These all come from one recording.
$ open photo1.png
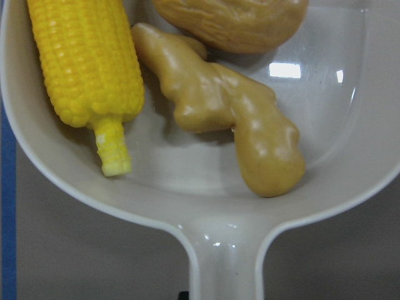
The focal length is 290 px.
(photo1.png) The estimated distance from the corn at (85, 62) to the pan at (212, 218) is 0.101 m.
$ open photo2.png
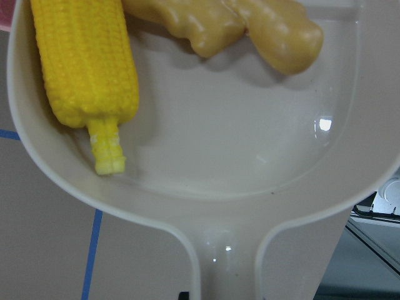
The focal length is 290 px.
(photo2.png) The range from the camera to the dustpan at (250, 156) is 0.195 m.
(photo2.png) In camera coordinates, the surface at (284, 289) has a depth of 0.517 m.
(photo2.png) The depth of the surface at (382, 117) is 0.172 m.
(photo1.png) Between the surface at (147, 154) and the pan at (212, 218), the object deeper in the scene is the surface at (147, 154).
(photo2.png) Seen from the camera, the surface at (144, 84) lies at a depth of 0.197 m.
